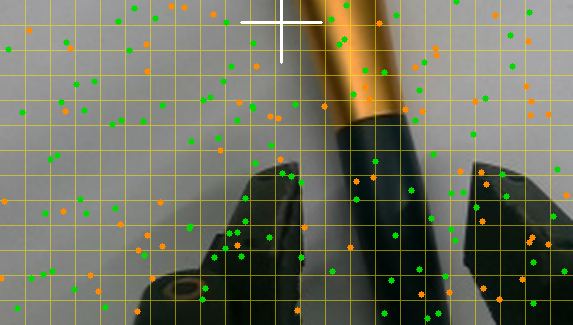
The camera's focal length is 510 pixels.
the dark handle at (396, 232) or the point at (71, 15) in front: dark handle at (396, 232)
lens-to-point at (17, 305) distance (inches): 4.9
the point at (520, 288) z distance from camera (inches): 2.9
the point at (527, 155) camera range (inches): 4.8
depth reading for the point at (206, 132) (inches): 5.1
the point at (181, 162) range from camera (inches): 5.1
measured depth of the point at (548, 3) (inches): 5.1
